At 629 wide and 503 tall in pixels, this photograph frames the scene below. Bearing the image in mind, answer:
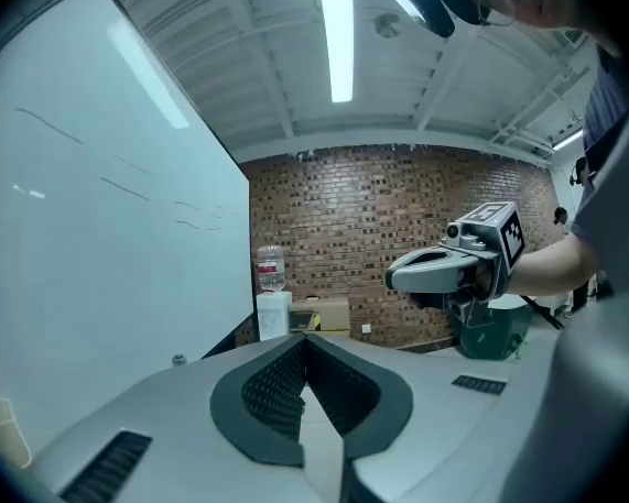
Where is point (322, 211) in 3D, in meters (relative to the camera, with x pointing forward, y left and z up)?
(1.768, -0.085, 0.432)

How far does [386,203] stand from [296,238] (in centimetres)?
105.3

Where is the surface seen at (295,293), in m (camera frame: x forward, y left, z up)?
(1.748, 0.200, -0.453)

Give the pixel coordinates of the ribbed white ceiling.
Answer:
(454, 65)

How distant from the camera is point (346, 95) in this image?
108.3 cm

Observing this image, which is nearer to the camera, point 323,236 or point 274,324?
point 274,324

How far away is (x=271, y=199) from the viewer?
1.830 meters

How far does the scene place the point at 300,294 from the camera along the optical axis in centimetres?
174.3

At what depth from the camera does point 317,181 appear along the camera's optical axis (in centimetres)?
179.0

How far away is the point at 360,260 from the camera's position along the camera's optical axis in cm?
170.4

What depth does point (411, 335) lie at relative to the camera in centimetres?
160.4

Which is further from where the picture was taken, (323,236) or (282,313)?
(323,236)

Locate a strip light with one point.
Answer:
(336,32)

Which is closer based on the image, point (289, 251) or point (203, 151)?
point (203, 151)

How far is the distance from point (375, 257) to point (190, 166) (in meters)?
1.677

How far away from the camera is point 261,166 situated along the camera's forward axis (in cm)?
186.9

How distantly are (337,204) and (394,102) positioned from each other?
1491 millimetres

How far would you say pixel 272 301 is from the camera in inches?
53.98

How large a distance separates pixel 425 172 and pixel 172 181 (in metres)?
2.302
